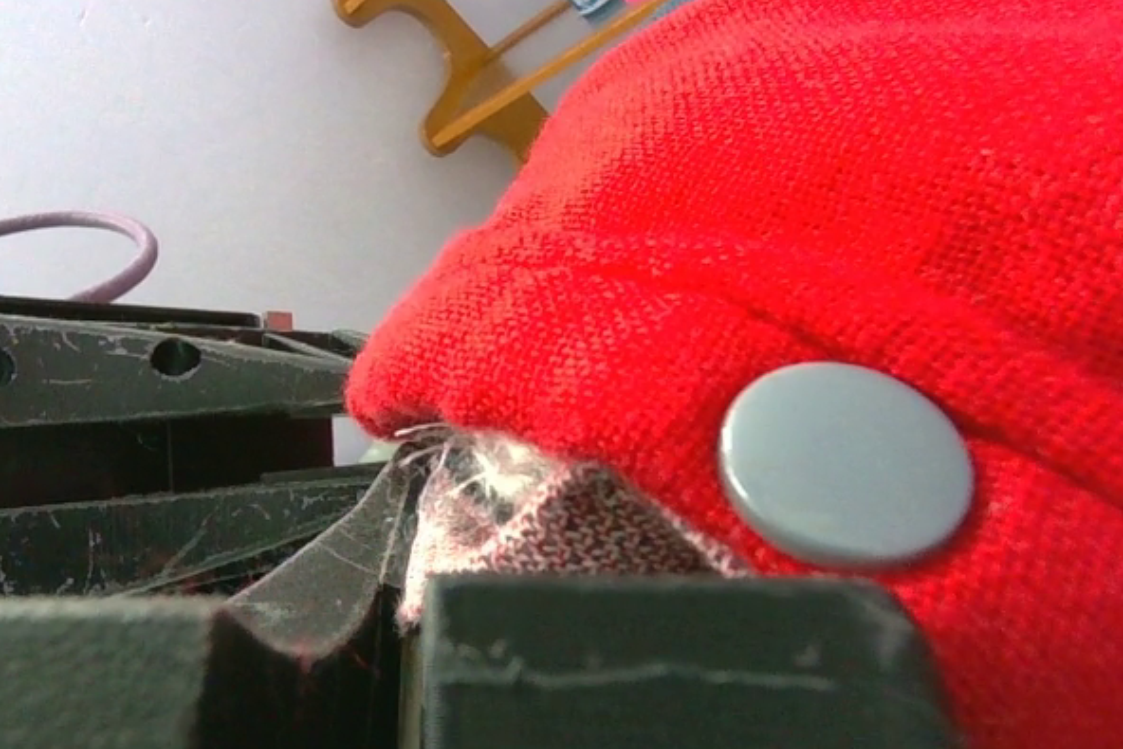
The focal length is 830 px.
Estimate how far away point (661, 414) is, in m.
0.09
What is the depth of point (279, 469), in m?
0.18
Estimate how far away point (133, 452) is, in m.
0.17
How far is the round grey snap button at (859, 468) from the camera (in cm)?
7.4
